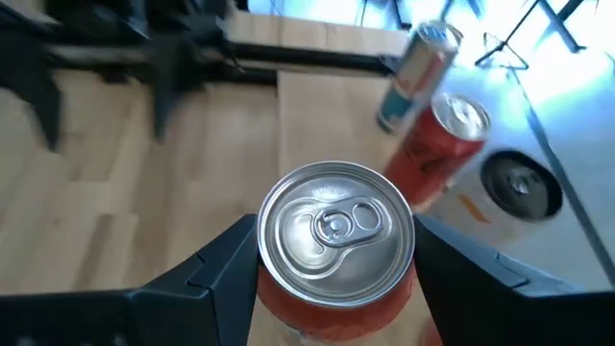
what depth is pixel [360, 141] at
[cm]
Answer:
40.1 centimeters
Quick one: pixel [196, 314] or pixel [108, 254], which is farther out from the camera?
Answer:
pixel [108, 254]
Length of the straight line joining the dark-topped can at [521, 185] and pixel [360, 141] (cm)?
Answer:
22.0 centimeters
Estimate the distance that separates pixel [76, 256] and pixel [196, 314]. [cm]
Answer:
36.1 centimeters
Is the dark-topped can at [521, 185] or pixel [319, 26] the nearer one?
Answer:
the dark-topped can at [521, 185]
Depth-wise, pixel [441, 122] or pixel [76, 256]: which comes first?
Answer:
pixel [441, 122]
